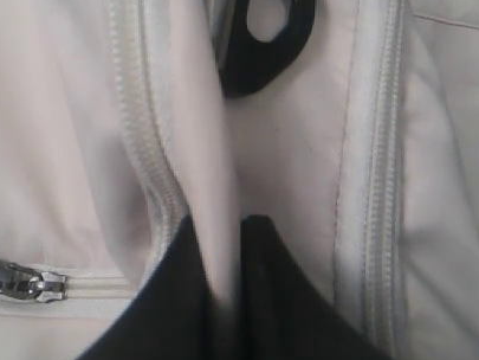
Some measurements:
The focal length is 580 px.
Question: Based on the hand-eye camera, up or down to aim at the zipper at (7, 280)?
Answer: Down

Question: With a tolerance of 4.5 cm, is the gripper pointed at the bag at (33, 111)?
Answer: No

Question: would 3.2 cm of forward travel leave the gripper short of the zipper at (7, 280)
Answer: Yes

